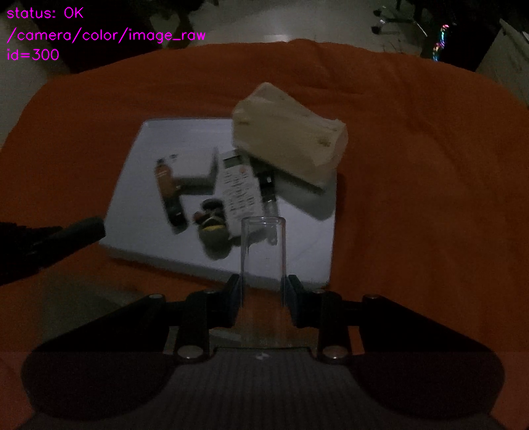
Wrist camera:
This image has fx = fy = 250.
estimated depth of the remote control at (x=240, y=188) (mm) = 314
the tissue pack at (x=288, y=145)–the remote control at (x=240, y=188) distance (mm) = 86
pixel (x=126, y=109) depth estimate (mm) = 478
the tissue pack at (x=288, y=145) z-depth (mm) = 269
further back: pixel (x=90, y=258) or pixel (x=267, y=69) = pixel (x=267, y=69)
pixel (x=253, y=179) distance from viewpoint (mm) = 317
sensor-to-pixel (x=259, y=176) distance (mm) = 321
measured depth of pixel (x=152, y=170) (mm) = 361
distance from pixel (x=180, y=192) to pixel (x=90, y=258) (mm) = 217
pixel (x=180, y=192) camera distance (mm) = 344
